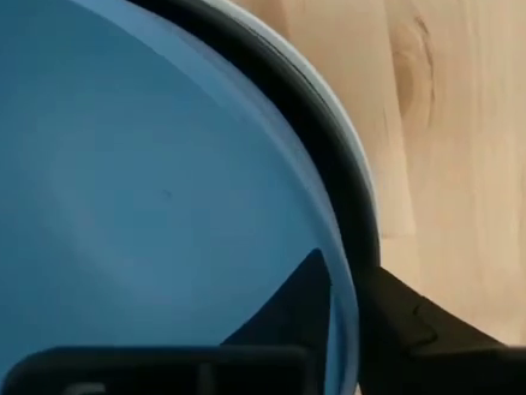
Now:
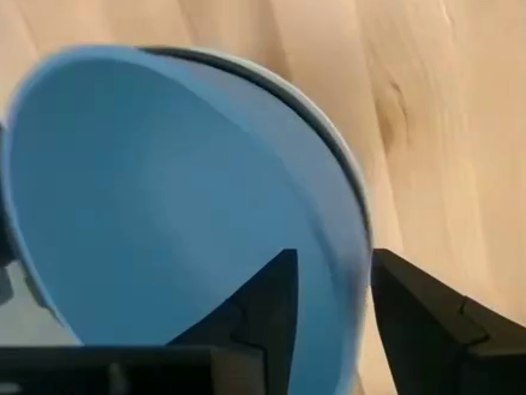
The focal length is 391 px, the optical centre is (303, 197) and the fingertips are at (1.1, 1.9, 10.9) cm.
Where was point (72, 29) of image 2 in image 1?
out of view
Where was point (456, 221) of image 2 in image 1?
[486, 203]
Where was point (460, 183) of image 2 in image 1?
[495, 154]
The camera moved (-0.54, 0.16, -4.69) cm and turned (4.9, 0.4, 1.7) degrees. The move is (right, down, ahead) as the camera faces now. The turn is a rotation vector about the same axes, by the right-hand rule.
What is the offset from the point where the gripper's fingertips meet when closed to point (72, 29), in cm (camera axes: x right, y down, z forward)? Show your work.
Match in image 1: out of view, so can't triangulate
Estimated depth ≈ 23.1 cm
Right of the camera ≈ -13.8 cm
Down from the camera ≈ -10.1 cm
From the fingertips = (right, down, depth) - fingertips = (-13.8, -10.1, 23.1) - (1.1, 1.9, 10.9) = (-14.9, -12.0, 12.2) cm
Between the fingers? no
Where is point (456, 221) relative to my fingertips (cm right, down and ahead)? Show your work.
Match in image 1: (486, 203)
Lens distortion: small
With the camera's turn undone = (486, 203) rotated by (-4.9, -0.4, -1.7) degrees = (484, 231)
Disparity in x = 484 - 456 = 28 px
Pixels from centre = 484 - 303 = 181 px
Depth = (focal length · move right - pixels from centre · move ahead) / disparity = (391 · (-0.54) - 181 · (-4.69)) / 28 = (-211.14 - (-848.89)) / 28 = 637.75 / 28 = 22.8 cm
Right of the camera = (x - centre x) · depth / focal length = (456 - 303) · 22.8 / 391 = 8.9 cm
Down from the camera = (y - centre y) · depth / focal length = (221 - 197) · 22.8 / 391 = 1.4 cm
From the fingertips = (right, down, depth) - fingertips = (8.9, 1.4, 22.8) - (1.1, 1.9, 10.9) = (7.8, -0.5, 11.9) cm
Between the fingers? no
